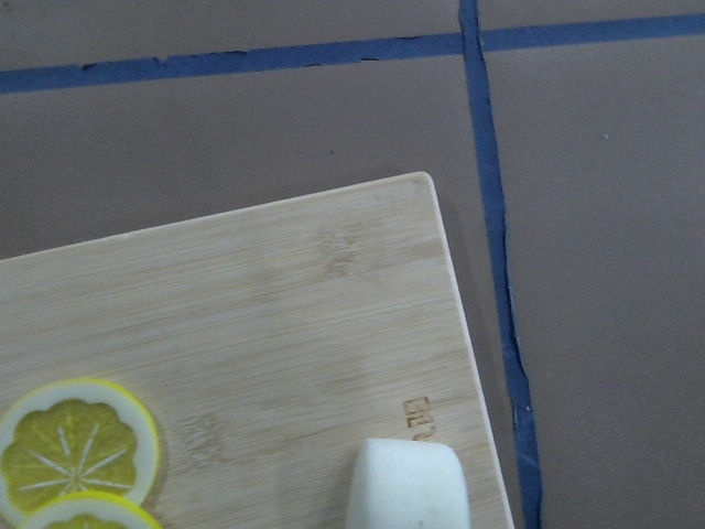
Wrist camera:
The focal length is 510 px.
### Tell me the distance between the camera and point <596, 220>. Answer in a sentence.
Point <596, 220> appears at a camera distance of 222 mm.

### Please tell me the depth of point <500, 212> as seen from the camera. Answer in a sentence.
The scene depth at point <500, 212> is 219 mm.

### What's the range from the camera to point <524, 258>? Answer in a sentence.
Measured from the camera, point <524, 258> is 217 mm away.

